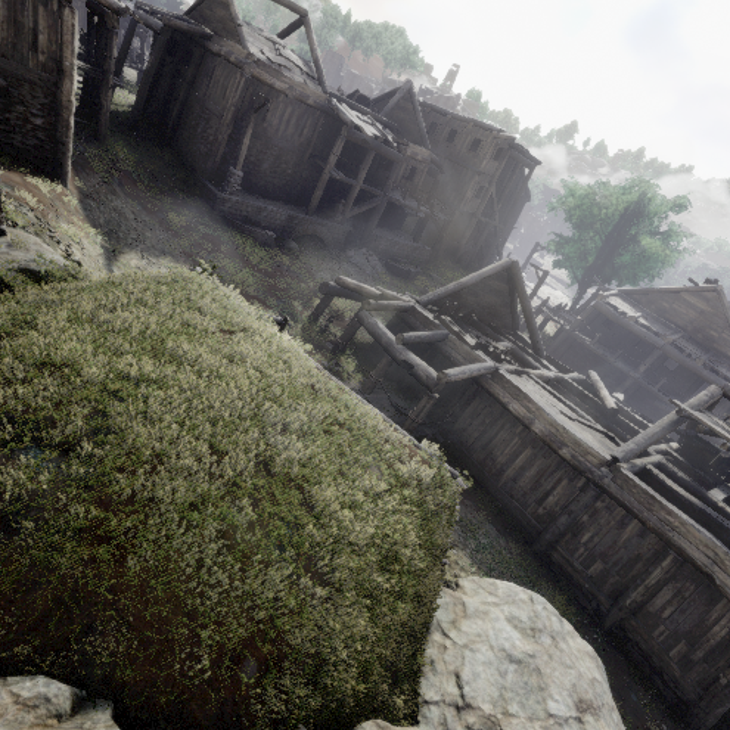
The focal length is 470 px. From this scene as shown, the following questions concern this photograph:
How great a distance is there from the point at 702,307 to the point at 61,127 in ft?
108

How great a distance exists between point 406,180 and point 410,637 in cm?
2918

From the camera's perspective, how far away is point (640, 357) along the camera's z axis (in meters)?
30.4

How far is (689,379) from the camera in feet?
95.5

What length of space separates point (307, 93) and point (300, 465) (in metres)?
22.9

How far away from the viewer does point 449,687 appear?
867cm

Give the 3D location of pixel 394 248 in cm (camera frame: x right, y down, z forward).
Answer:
(184, -755, 3053)

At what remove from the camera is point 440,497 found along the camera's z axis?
30.4 ft

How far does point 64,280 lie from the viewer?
32.7ft

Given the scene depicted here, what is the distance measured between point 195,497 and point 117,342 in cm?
307

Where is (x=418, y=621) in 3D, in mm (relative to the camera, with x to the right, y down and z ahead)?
(912, 4503, 8408)

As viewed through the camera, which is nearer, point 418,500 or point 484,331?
point 418,500

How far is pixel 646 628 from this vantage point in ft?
42.0

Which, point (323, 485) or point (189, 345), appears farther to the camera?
point (189, 345)

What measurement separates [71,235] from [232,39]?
1529 cm

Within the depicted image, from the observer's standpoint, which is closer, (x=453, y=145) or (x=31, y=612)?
(x=31, y=612)

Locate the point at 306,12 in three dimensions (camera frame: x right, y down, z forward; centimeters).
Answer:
(-327, -1928, 2542)

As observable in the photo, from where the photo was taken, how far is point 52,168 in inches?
584

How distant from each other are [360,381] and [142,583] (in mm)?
12939

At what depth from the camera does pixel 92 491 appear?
5.73 m

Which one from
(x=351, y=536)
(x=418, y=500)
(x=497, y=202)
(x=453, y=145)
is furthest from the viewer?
(x=497, y=202)

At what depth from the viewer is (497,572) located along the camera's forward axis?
1305 centimetres

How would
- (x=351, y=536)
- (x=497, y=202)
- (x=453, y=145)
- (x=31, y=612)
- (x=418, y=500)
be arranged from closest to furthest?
1. (x=31, y=612)
2. (x=351, y=536)
3. (x=418, y=500)
4. (x=453, y=145)
5. (x=497, y=202)
